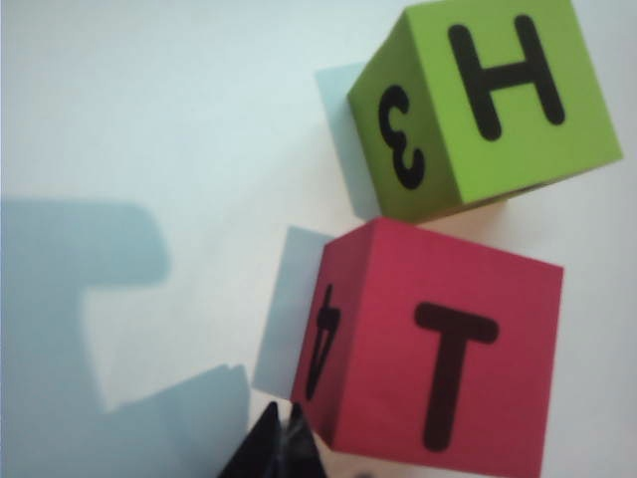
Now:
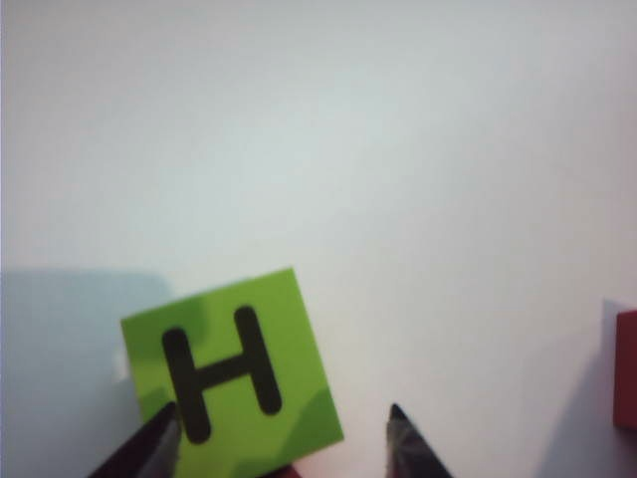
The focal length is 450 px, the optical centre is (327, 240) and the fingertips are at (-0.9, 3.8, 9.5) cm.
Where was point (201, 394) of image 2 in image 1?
[488, 93]
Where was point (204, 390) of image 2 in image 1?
[491, 90]
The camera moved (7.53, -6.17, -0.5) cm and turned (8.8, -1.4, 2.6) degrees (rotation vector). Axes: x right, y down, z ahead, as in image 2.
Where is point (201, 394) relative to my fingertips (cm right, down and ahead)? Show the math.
Match in image 1: (488, 93)
Lens distortion: small
With the camera's turn undone = (488, 93) rotated by (-8.8, 1.4, -2.6) degrees = (489, 158)
Shift in x = 489 - 201 = 288 px
Pixels from centre = 489 - 327 = 162 px
Depth = (focal length · move right - pixels from centre · move ahead) / shift = (450 · 7.53 - 162 · (-0.5)) / 288 = (3388.5 - (-81)) / 288 = 3469.5 / 288 = 12.0 cm
Right of the camera = (x - centre x) · depth / focal length = (201 - 327) · 12.0 / 450 = -3.4 cm
Down from the camera = (y - centre y) · depth / focal length = (394 - 240) · 12.0 / 450 = 4.1 cm
Offset = (right, down, depth) - fingertips = (-3.4, 4.1, 12.0) - (-0.9, 3.8, 9.5) = (-2.5, 0.3, 2.5) cm
Between the fingers? no
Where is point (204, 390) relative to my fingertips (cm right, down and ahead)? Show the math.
Match in image 1: (491, 90)
Lens distortion: small
With the camera's turn undone = (491, 90) rotated by (-8.8, 1.4, -2.6) degrees = (492, 155)
Shift in x = 492 - 204 = 288 px
Pixels from centre = 492 - 327 = 165 px
Depth = (focal length · move right - pixels from centre · move ahead) / shift = (450 · 7.53 - 165 · (-0.5)) / 288 = (3388.5 - (-82.5)) / 288 = 3471 / 288 = 12.1 cm
Right of the camera = (x - centre x) · depth / focal length = (204 - 327) · 12.1 / 450 = -3.3 cm
Down from the camera = (y - centre y) · depth / focal length = (390 - 240) · 12.1 / 450 = 4.0 cm
Offset = (right, down, depth) - fingertips = (-3.3, 4.0, 12.1) - (-0.9, 3.8, 9.5) = (-2.4, 0.2, 2.6) cm
Between the fingers? no
